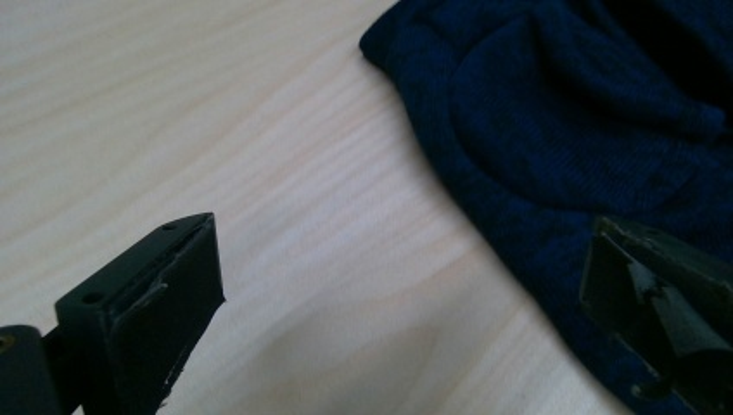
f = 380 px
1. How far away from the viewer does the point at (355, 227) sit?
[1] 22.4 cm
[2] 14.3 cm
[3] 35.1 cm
[2] 14.3 cm
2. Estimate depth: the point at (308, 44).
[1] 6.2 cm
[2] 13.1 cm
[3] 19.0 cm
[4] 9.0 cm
[3] 19.0 cm
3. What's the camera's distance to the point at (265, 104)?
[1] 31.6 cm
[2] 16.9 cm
[2] 16.9 cm
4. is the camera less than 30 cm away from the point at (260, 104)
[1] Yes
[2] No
[1] Yes
